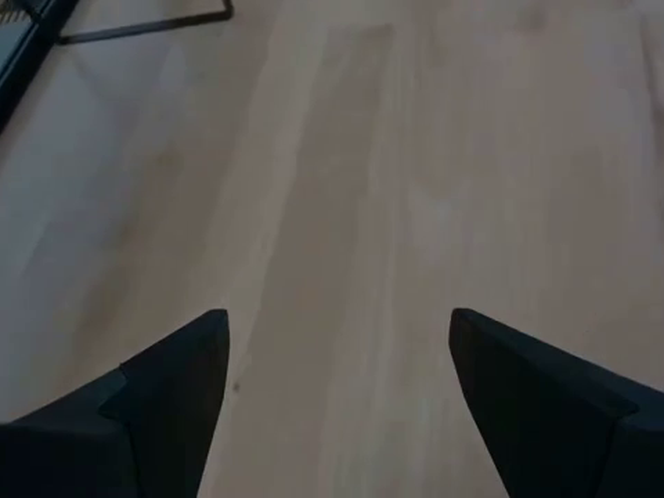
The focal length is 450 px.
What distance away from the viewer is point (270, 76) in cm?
32.7

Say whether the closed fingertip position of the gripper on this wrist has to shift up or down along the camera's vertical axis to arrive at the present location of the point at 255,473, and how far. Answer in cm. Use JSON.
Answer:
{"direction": "down", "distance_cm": 8.3}

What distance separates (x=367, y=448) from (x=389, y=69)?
0.758ft

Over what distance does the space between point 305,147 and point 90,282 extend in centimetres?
16.4

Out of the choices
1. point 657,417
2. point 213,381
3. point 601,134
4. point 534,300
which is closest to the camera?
point 657,417

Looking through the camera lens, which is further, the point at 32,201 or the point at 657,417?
the point at 32,201

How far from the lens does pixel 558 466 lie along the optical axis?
71 mm

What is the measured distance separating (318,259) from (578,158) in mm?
143

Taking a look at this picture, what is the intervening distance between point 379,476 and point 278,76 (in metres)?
0.266

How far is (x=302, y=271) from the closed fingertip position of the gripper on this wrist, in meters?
0.137

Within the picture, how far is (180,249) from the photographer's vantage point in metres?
0.274

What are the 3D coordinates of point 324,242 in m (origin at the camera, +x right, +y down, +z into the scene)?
(-0.005, -0.003, 0.250)

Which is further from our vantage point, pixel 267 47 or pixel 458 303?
pixel 267 47

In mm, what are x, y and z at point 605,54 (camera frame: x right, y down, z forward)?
(152, -109, 261)

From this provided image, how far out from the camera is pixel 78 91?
386 mm

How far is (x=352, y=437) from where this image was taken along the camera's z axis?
200mm

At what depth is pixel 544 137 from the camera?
0.809 feet

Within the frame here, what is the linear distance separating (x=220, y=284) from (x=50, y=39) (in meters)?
0.368

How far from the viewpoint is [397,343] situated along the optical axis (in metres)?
0.215

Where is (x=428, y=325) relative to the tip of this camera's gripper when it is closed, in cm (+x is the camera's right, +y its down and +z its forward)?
(4.3, 1.6, 10.5)

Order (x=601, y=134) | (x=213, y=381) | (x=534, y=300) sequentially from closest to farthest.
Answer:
(x=213, y=381) < (x=534, y=300) < (x=601, y=134)

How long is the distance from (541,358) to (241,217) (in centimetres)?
21.8

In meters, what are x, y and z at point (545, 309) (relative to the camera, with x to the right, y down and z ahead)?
(0.095, 0.027, 0.206)

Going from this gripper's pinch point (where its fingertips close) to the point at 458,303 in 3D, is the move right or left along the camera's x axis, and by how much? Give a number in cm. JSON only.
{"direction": "right", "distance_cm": 5.7}

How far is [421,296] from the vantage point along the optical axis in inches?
8.76

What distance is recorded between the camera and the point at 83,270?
0.939ft

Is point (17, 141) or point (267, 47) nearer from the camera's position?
point (267, 47)
